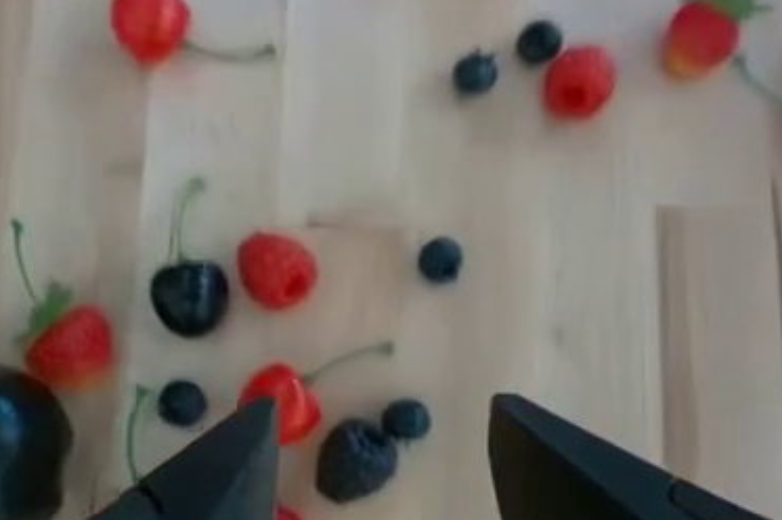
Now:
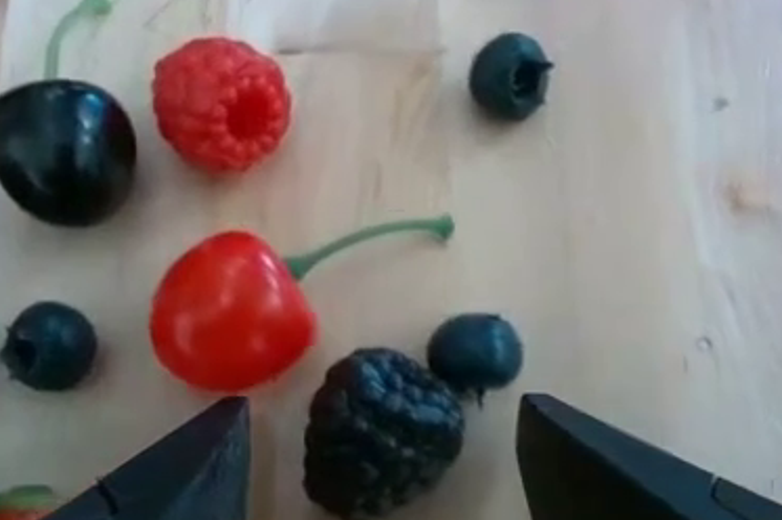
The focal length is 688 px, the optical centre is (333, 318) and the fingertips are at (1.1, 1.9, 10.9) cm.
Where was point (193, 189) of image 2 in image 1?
[257, 313]
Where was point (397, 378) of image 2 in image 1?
[366, 440]
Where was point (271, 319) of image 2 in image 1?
[299, 413]
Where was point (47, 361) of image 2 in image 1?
[183, 414]
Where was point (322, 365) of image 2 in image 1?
[326, 428]
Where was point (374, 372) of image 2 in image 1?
[354, 437]
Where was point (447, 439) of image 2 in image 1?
[389, 470]
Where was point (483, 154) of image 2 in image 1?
[423, 298]
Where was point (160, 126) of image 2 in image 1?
[242, 281]
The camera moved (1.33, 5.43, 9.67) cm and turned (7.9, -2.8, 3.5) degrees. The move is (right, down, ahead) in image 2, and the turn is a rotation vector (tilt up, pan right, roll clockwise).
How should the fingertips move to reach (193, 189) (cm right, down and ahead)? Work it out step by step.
In image 1: (257, 313)
Lens distortion: small
Without the rotation = (257, 313) rotated by (-7.9, 2.8, -3.5) degrees = (293, 412)
Shift in y = 412 - 189 = 223 px
Pixels from centre = 412 - 318 = 94 px
Depth = (focal length * move down - pixels from centre * move ahead) / shift = (688 * 5.43 - 94 * 9.67) / 223 = (3735.84 - 908.98) / 223 = 2826.86 / 223 = 12.7 cm
Right of the camera = (x - centre x) * depth / focal length = (193 - 333) * 12.7 / 688 = -2.6 cm
Down from the camera = (y - centre y) * depth / focal length = (189 - 318) * 12.7 / 688 = -2.4 cm
From the fingertips = (right, down, depth) - fingertips = (-2.6, -2.4, 12.7) - (1.1, 1.9, 10.9) = (-3.7, -4.3, 1.8) cm
If I closed now, would that point be between the fingertips? no
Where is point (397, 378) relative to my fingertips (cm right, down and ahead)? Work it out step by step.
In image 1: (366, 440)
Lens distortion: small
Without the rotation = (366, 440) rotated by (-7.9, 2.8, -3.5) degrees = (412, 538)
Shift in y = 538 - 378 = 160 px
Pixels from centre = 538 - 318 = 220 px
Depth = (focal length * move down - pixels from centre * move ahead) / shift = (688 * 5.43 - 220 * 9.67) / 160 = (3735.84 - 2127.4) / 160 = 1608.44 / 160 = 10.1 cm
Right of the camera = (x - centre x) * depth / focal length = (397 - 333) * 10.1 / 688 = 0.9 cm
Down from the camera = (y - centre y) * depth / focal length = (378 - 318) * 10.1 / 688 = 0.9 cm
From the fingertips = (right, down, depth) - fingertips = (0.9, 0.9, 10.1) - (1.1, 1.9, 10.9) = (-0.2, -1.0, -0.8) cm
If I closed now, would that point be between the fingertips? maybe
